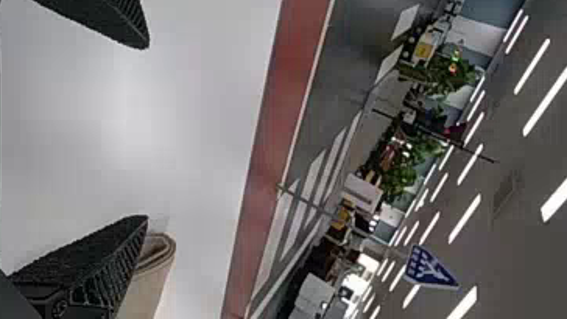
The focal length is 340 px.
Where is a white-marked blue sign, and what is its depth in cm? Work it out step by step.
Pixel: (419, 266)
Edge pixels: (407, 261), (454, 277)
Size in the image = √((454 - 407)² + (277 - 261)²) = 50 px
Actual size ≈ 47.8 cm
Depth = focal length · actual size / size in the image = 340 · 47.8 / 50 = 325.0 cm
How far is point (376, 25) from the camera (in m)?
4.63
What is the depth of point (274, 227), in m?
4.57
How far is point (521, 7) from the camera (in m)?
10.32
